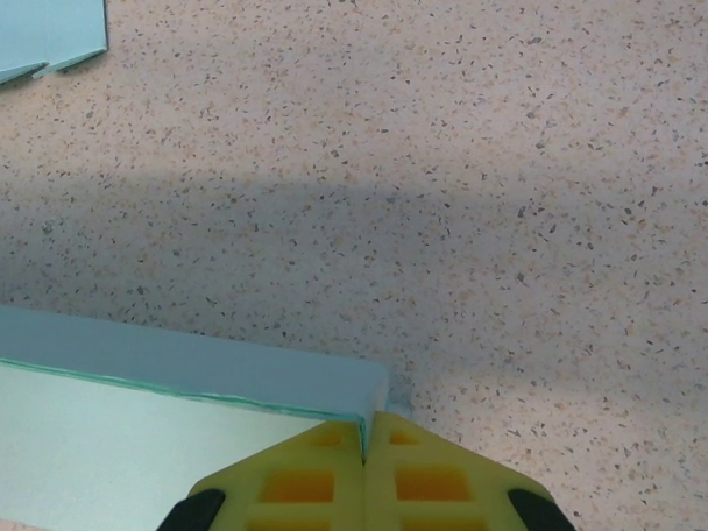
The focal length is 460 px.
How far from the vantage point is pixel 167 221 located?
245 mm

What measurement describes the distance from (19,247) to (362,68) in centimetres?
21.6

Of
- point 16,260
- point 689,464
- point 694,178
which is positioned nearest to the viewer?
point 689,464

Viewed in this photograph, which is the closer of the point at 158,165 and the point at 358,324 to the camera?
the point at 358,324

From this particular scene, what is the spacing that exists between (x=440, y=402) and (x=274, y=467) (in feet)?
0.468

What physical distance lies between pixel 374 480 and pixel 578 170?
0.200 m

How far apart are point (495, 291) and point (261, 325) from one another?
112 mm

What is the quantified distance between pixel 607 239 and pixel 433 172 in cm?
8.6

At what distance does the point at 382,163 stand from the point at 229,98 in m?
0.098

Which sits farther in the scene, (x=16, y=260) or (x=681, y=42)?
(x=16, y=260)

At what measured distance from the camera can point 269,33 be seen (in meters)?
0.266

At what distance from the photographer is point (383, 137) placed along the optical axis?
0.780ft

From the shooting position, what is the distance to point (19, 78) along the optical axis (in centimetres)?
28.8

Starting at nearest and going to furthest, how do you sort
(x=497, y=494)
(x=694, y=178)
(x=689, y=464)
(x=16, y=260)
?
(x=497, y=494) → (x=689, y=464) → (x=694, y=178) → (x=16, y=260)

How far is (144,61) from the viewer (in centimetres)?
27.5

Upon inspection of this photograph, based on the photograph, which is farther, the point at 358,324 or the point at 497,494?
the point at 358,324

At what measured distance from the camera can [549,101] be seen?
0.751 ft

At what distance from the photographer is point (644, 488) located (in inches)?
7.07

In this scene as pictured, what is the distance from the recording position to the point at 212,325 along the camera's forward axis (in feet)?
0.740

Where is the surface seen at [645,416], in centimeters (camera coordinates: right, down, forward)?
(12.1, 6.3, 18.6)

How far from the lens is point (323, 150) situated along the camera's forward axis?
9.49 inches

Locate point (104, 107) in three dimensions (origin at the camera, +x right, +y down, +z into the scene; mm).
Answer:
(-149, -94, 271)

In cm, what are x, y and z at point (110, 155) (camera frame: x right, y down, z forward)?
(-14.0, -6.3, 26.2)
